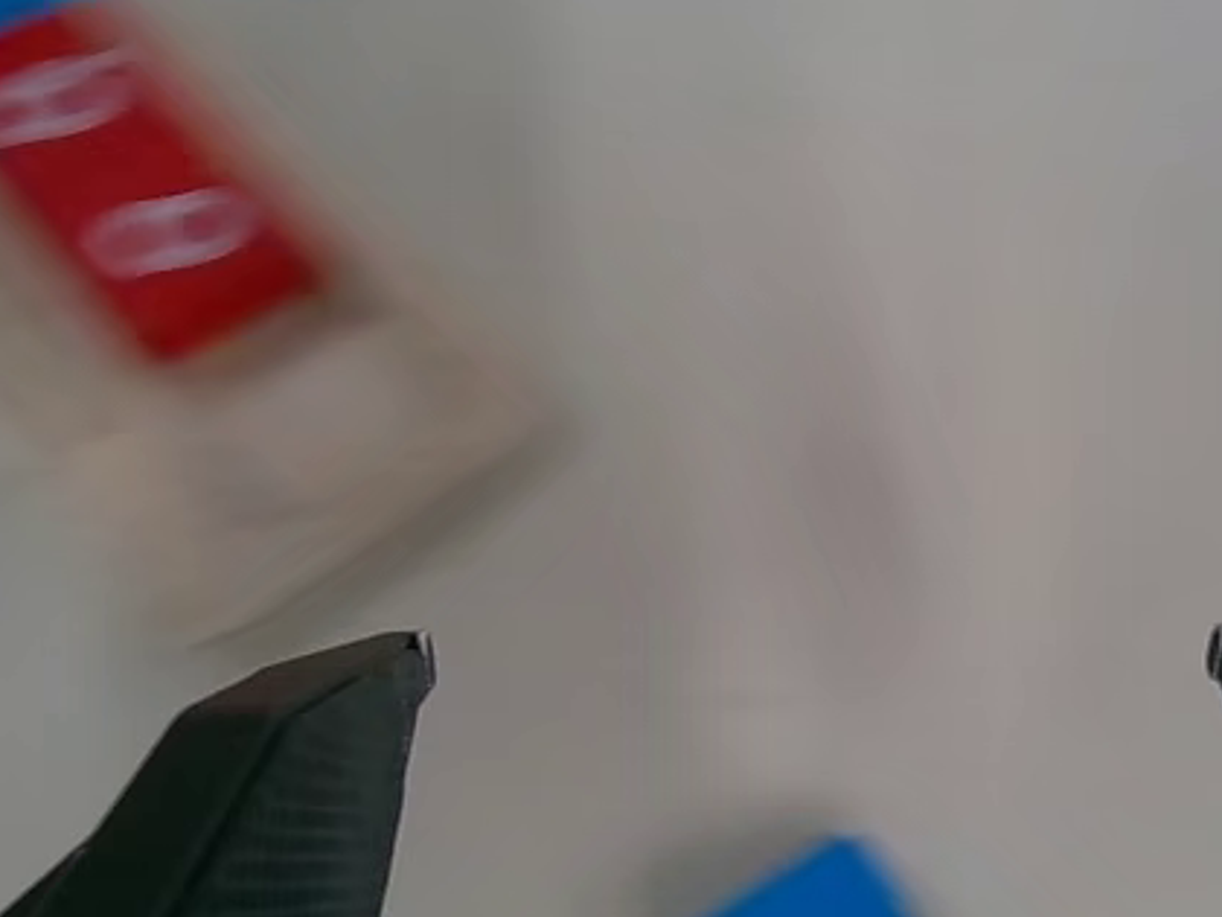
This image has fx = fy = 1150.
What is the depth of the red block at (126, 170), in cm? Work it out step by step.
Actual size ≈ 3.1 cm
Opposite edges: (50, 241), (181, 121)
Size in pixels = sqrt((181 - 50)^2 + (241 - 121)^2) = 178 px
Distance = focal length * actual size / size in pixels = 1150 * 3.1 / 178 = 20.0 cm
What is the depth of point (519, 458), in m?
0.189
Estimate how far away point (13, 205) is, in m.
0.192
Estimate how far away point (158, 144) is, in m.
0.199
